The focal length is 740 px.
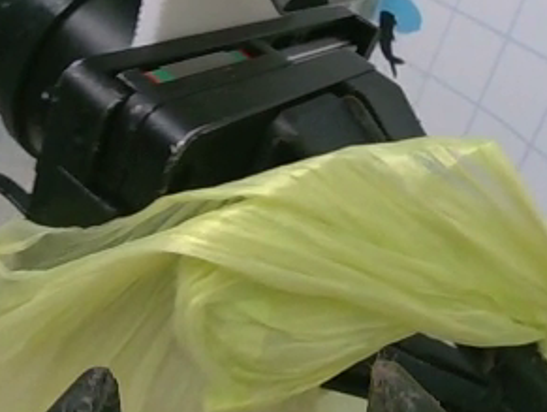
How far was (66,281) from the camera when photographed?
118 millimetres

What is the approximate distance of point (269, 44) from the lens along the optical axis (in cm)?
16.9

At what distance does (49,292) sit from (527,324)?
0.264ft

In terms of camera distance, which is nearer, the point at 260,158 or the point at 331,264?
the point at 331,264

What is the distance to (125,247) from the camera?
0.116 meters

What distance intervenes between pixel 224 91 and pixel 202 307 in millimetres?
45

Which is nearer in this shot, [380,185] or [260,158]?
[380,185]

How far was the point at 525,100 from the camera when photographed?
2.334ft

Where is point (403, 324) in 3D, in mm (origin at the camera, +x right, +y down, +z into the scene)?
(20, 18, 118)

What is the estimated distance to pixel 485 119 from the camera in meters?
0.750

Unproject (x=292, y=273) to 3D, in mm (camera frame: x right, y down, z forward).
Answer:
(3, 10, 108)

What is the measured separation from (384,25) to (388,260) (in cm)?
78.2

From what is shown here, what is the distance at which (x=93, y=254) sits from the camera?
0.120 metres

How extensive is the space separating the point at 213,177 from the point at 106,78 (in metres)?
0.026

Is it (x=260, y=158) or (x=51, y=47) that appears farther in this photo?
(x=51, y=47)

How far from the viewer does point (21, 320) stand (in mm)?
123

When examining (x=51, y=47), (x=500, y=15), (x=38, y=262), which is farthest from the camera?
(x=500, y=15)

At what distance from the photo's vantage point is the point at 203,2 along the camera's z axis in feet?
0.482

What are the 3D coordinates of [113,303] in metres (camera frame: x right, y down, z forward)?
(-0.027, 0.016, 0.125)

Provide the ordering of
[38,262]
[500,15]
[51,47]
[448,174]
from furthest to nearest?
[500,15]
[51,47]
[38,262]
[448,174]

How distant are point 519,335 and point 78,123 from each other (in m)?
0.086

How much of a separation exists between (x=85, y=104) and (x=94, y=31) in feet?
0.151

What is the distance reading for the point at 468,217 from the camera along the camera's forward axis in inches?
4.33
